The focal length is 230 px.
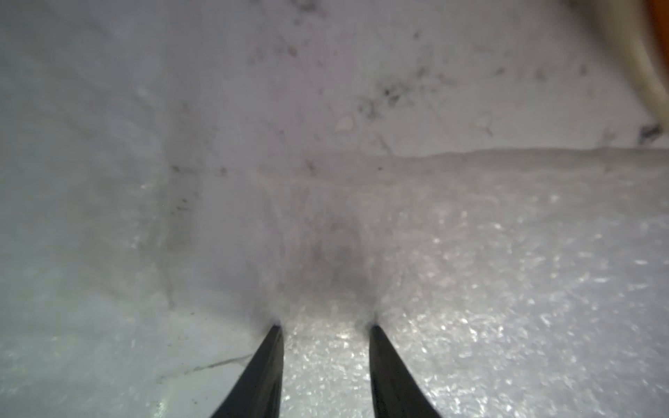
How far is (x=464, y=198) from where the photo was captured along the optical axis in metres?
0.069

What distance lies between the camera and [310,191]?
0.228 feet

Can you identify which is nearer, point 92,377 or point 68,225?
point 68,225

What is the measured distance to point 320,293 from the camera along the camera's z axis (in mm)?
87

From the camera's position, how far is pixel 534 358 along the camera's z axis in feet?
0.328

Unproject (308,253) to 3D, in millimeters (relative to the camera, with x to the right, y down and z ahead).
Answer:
(-8, 15, 79)

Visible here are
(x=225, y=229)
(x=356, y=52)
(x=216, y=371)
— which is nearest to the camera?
(x=356, y=52)

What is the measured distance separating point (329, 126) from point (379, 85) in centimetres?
1.5

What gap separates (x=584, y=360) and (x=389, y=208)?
0.113m

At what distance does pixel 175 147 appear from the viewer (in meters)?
0.064

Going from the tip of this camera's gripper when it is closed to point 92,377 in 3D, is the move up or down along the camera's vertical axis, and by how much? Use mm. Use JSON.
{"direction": "down", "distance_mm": 28}

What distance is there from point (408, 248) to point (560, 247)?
0.049m

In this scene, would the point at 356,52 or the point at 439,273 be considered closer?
the point at 356,52

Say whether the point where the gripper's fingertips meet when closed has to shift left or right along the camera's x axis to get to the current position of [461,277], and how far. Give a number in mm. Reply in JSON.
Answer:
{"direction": "right", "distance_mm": 46}

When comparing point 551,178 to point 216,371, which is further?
point 216,371

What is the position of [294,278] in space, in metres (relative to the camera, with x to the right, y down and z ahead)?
(-0.013, 0.025, 0.084)

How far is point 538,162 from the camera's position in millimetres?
64

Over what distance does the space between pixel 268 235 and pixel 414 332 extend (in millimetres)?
69

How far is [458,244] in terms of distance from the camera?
0.076 metres

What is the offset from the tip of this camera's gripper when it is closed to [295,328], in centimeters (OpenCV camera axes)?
(-1.5, -0.3, 0.0)

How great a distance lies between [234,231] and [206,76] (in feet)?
0.137

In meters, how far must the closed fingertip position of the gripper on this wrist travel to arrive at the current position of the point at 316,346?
0.010

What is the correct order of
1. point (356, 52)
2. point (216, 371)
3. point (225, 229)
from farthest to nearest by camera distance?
point (216, 371) > point (225, 229) > point (356, 52)

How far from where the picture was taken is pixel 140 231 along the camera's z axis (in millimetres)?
77

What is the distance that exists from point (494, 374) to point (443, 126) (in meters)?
0.111

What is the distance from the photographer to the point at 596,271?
0.079 meters

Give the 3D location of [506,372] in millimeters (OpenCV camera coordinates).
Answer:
(79, 70, 105)
